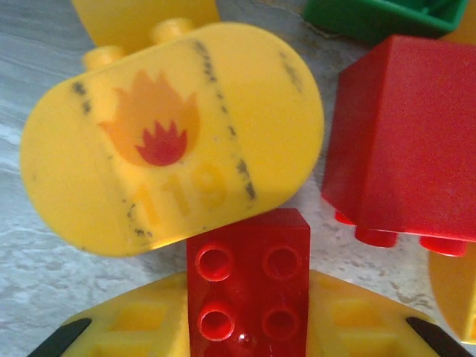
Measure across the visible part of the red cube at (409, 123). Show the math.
Actual size: about 4.2 cm
Edge pixels: (395, 242), (420, 39)
Apparent size = sqrt((420 - 395)^2 + (242 - 39)^2) = 205 px
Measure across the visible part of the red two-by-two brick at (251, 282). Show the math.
Actual size: about 3.1 cm
Edge pixels: (187, 282), (308, 282)
Apparent size = 308 - 187 = 121 px
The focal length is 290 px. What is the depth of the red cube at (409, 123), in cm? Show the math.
Distance from the camera = focal length * actual size / apparent size = 290 * 4.2 / 205 = 5.9 cm
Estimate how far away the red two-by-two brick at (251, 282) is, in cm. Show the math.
Distance from the camera = focal length * actual size / apparent size = 290 * 3.1 / 121 = 7.4 cm
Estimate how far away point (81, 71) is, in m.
0.087
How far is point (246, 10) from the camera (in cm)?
8.4
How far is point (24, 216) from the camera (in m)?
0.094
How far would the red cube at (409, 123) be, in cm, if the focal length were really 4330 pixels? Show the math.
Distance from the camera = focal length * actual size / apparent size = 4330 * 4.2 / 205 = 88.7 cm
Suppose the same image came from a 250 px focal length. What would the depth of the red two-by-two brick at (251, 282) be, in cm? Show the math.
Distance from the camera = focal length * actual size / apparent size = 250 * 3.1 / 121 = 6.4 cm
